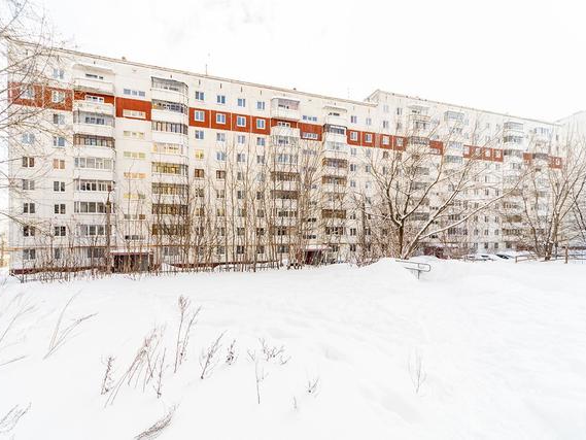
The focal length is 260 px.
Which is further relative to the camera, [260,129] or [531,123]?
[531,123]

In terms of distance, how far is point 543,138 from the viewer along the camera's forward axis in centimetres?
4481

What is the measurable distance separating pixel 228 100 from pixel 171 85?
6.19 metres

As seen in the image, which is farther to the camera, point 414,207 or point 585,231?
point 585,231

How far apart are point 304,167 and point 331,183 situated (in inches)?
458

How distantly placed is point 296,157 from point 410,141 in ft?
20.2

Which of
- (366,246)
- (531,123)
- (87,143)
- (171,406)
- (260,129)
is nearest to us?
(171,406)

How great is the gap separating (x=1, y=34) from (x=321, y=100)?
112ft

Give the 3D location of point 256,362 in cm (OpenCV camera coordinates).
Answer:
(-46, 177, 325)

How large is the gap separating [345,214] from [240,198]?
47.4ft

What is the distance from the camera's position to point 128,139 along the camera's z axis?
90.2 ft

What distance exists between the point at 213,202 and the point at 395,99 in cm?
2908

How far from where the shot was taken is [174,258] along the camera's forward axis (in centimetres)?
1311

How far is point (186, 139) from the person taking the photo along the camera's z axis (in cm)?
2915

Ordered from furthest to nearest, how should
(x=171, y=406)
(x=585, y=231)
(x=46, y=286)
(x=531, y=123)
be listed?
(x=531, y=123) > (x=585, y=231) > (x=46, y=286) > (x=171, y=406)

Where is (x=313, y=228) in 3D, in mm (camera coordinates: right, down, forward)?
(1222, 489, 15792)

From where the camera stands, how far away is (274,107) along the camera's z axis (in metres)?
31.9

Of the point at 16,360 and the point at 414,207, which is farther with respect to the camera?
the point at 414,207

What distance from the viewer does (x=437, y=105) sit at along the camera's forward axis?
127ft

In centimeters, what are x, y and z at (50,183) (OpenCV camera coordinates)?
(-2360, -352, 2496)

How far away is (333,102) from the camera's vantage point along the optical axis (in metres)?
35.3

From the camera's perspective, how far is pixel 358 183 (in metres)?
34.7

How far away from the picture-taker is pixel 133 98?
27.5 m
